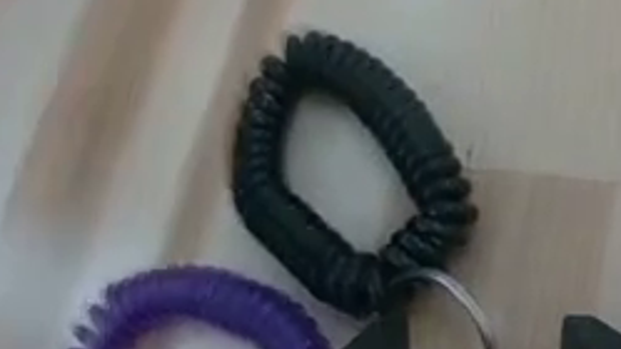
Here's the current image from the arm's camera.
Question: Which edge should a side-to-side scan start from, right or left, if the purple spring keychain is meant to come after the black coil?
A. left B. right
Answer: B. right

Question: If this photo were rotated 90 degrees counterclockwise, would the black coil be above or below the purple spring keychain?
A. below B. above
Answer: B. above

